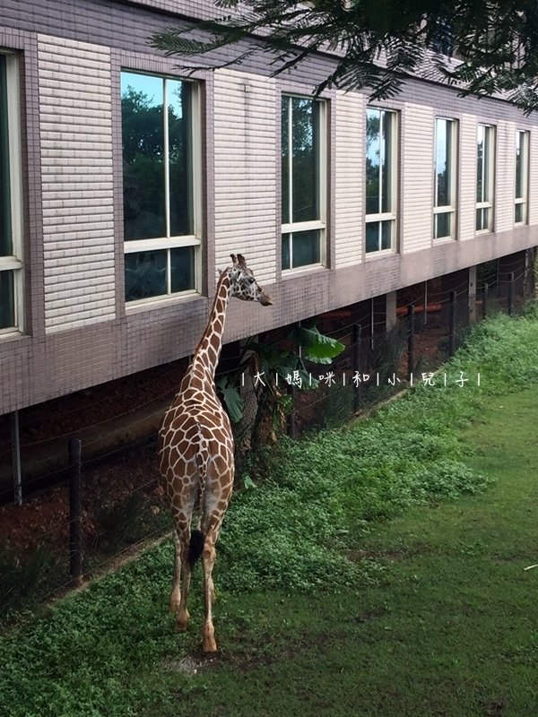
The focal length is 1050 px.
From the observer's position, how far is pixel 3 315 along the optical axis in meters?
7.70

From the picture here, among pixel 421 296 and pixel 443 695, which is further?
pixel 421 296

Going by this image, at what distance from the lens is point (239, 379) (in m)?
11.8

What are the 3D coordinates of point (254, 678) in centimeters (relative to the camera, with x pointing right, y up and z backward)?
(-10, -207, -679)

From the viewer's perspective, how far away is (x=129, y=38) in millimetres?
8875

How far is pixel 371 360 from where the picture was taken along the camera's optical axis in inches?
629

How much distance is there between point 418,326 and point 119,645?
1456 cm

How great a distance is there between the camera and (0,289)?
766 centimetres

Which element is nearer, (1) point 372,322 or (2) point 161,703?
(2) point 161,703

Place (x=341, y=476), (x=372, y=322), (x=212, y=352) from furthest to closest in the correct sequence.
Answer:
(x=372, y=322) > (x=341, y=476) > (x=212, y=352)

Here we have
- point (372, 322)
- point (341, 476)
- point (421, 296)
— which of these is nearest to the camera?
point (341, 476)

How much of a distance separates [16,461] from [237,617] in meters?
2.88

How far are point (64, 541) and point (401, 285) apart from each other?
8637mm

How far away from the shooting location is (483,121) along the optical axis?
2070 cm

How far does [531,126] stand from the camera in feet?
79.8

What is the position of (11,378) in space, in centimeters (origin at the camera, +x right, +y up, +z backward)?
(-187, -15, -762)

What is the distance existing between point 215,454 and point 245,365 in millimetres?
4309

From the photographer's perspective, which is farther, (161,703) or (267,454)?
(267,454)

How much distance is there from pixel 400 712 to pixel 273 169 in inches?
277

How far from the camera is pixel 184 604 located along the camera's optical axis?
7.42 m

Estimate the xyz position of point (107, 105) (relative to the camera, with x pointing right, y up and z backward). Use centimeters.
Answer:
(-133, 209, -864)

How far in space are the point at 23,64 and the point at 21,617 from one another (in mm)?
3987

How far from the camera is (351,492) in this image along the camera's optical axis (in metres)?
10.9
